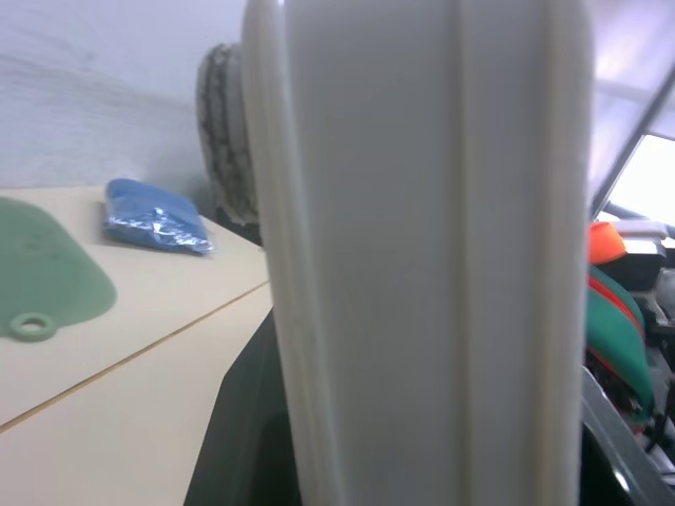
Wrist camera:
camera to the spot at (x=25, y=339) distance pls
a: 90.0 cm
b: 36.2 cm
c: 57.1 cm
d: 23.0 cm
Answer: b
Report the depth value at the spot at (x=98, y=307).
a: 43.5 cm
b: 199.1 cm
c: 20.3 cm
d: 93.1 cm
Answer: a
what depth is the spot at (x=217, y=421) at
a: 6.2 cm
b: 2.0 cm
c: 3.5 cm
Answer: a
